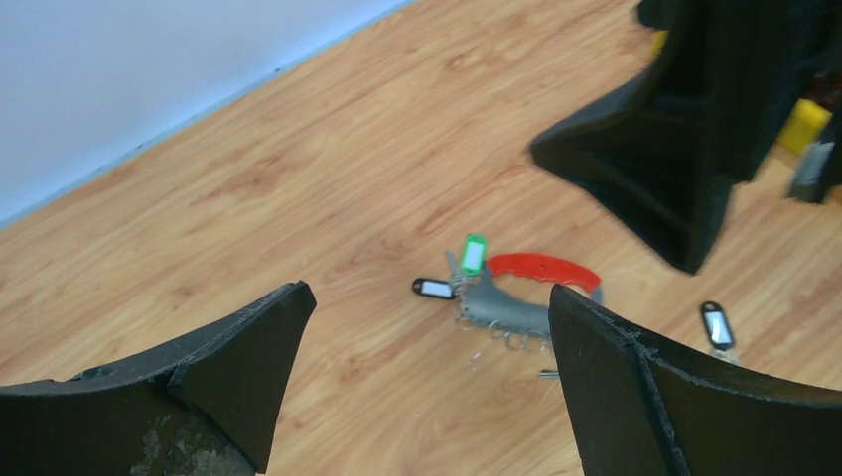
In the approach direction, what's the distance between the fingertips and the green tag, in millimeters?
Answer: 213
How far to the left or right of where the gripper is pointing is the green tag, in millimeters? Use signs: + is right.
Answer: 51
